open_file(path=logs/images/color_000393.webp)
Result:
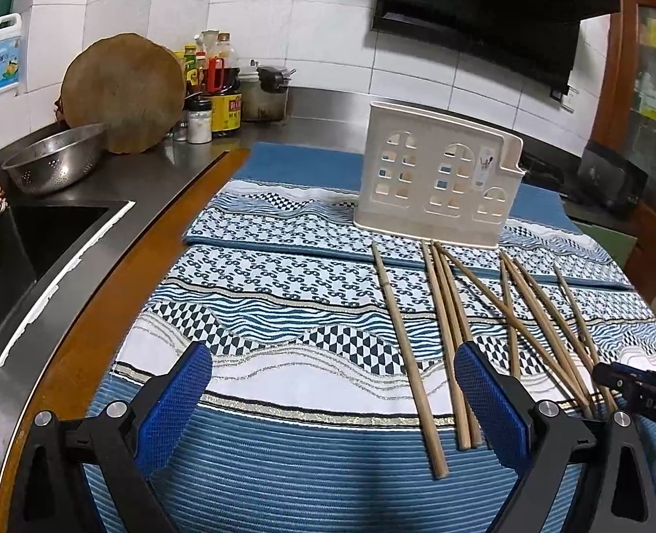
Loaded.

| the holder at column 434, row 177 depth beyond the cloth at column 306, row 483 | 16.6 cm |
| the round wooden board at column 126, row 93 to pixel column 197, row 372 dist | 71.9 cm |
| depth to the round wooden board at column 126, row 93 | 49.7 cm |
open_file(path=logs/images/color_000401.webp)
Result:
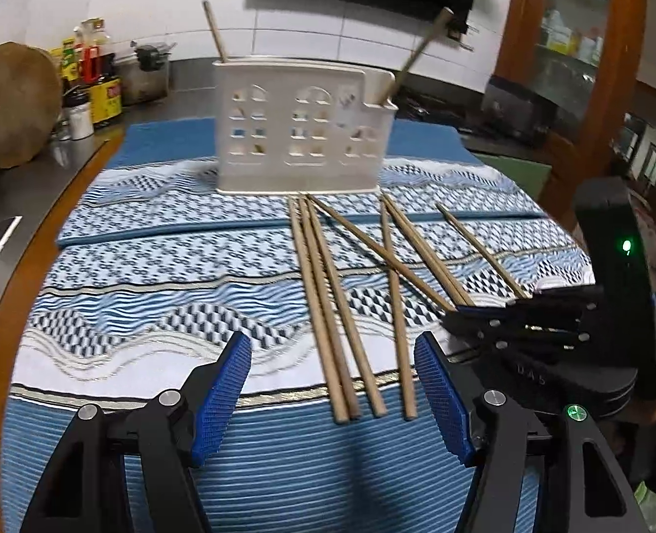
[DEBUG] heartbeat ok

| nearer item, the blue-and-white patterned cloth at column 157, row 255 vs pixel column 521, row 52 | The blue-and-white patterned cloth at column 157, row 255 |
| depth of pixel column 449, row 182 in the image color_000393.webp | 30.2 cm |
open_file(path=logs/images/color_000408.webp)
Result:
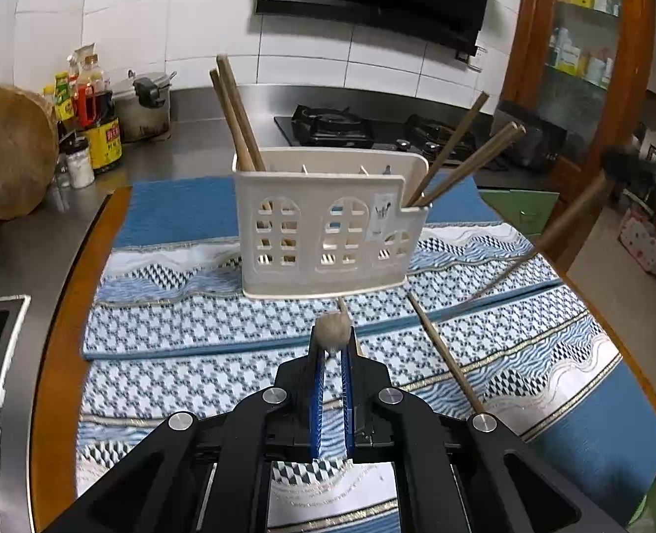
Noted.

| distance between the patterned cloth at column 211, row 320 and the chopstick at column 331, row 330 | 21.2 cm |
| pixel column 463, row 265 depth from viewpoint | 39.9 cm |
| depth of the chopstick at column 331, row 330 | 10.9 cm |
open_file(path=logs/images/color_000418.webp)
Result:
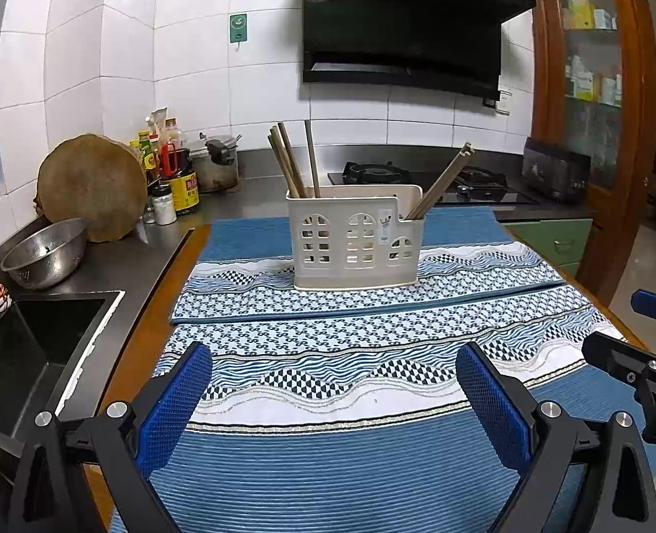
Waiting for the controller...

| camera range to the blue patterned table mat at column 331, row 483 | 21.2 cm |
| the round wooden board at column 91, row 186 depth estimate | 59.9 cm |
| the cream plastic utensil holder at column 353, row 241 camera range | 41.7 cm |
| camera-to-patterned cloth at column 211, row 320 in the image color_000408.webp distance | 28.4 cm |
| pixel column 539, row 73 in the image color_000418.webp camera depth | 105.6 cm |
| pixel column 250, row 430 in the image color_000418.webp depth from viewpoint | 25.7 cm |
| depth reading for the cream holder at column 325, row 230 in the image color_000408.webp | 27.5 cm |
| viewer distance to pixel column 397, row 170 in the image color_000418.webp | 103.8 cm |
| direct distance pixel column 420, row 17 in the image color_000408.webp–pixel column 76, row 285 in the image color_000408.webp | 127.4 cm |
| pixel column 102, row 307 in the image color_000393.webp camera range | 21.8 cm |
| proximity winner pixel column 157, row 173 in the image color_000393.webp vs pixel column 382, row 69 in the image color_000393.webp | Pixel column 157, row 173 in the image color_000393.webp |
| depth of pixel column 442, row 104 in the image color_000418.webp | 116.0 cm |
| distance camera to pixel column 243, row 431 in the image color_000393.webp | 15.7 cm |
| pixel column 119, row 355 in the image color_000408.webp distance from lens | 23.5 cm |
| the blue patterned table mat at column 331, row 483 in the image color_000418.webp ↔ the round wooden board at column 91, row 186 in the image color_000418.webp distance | 82.8 cm |
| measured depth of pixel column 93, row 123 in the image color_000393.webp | 52.3 cm |
